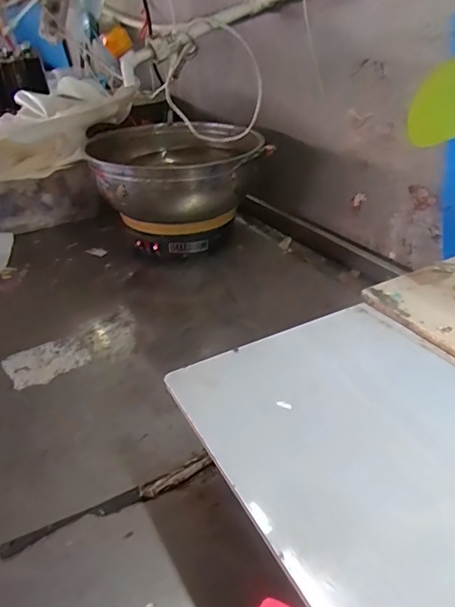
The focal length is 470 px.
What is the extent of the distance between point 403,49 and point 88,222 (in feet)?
2.281

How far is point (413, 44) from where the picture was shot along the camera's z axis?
1.999 ft

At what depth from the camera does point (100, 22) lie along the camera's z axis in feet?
4.261

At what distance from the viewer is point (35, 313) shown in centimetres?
78.6

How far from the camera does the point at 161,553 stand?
41.0cm

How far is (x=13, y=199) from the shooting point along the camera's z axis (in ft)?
3.119

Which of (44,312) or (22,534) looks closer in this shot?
(22,534)

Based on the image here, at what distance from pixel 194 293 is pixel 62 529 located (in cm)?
44.0

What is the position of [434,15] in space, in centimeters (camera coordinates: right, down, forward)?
(25.3, -35.2, 57.2)

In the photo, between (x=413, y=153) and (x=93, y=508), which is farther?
(x=413, y=153)

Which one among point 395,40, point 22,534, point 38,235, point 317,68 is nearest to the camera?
point 22,534

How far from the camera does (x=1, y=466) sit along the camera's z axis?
504 millimetres

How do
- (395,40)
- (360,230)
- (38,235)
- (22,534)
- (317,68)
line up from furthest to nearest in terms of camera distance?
(38,235), (360,230), (317,68), (395,40), (22,534)

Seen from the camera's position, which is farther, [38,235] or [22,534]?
[38,235]

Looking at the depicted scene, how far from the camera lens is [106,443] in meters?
0.521

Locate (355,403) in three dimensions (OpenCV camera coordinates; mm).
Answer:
(108, 84, 394)

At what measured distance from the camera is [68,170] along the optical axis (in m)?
0.934

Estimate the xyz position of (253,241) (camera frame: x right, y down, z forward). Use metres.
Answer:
(0.050, -0.121, 0.916)

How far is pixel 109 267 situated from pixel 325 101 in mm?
467

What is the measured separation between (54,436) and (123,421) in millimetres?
78

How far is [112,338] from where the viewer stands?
0.683 m

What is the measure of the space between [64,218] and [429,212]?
740 millimetres

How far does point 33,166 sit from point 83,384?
49.7cm
